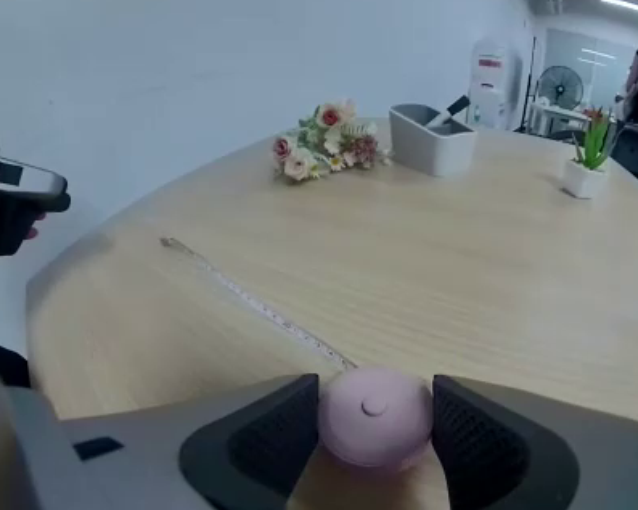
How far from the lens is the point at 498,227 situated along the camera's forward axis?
0.650ft

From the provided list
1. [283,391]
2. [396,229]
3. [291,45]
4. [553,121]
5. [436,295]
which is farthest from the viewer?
[553,121]

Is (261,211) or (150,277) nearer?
(150,277)

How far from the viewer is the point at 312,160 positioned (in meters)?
0.325

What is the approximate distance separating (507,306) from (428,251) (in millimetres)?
79

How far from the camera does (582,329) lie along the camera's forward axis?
0.098 meters

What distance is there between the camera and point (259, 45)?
65.2 centimetres

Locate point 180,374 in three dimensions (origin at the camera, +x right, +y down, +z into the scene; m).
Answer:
(-0.093, 0.076, 0.145)

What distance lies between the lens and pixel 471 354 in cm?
11.4

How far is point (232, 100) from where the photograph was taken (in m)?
0.687

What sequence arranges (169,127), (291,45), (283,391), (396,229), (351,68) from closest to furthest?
(283,391) < (396,229) < (169,127) < (291,45) < (351,68)

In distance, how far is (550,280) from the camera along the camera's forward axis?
13.5 cm

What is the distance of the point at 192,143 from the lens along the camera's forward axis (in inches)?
26.44

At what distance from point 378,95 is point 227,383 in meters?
1.308

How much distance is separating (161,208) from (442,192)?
0.445m

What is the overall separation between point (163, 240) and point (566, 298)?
423mm

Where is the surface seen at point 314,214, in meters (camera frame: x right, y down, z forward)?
(-0.006, -0.045, 0.273)

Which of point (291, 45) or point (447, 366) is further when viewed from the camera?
point (291, 45)

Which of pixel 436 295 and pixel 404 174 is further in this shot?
pixel 404 174

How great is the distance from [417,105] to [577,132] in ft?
7.303

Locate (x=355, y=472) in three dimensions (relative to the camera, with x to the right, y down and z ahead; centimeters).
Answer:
(1.1, 8.8, 7.8)

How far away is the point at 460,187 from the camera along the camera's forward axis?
0.278m

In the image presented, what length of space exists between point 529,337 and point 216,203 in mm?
395
